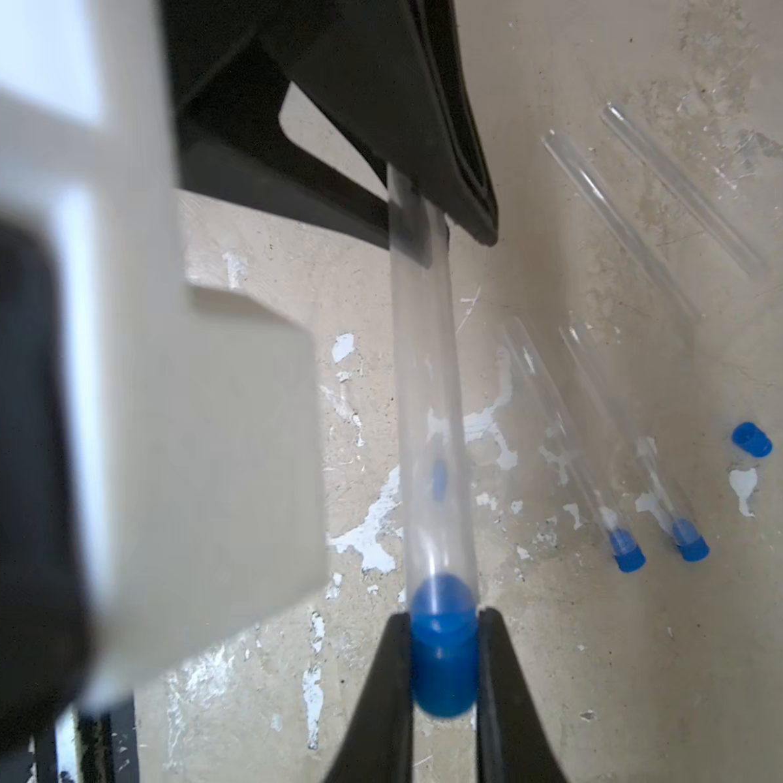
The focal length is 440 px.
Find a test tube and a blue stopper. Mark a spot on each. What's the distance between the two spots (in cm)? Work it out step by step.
Test tube: pixel (528, 363), depth ≈ 27.7 cm
Blue stopper: pixel (442, 607), depth ≈ 8.3 cm
Difference in the image plane ≈ 7.9 cm
Depth difference = 27.7 − 8.3 = 19.4 cm
Distance = √(difference in the image plane² + depth difference²) = √(7.9² + 19.4²) = 20.9 cm
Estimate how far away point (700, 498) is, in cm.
28.7
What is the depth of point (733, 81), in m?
0.31
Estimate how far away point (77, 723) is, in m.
0.23
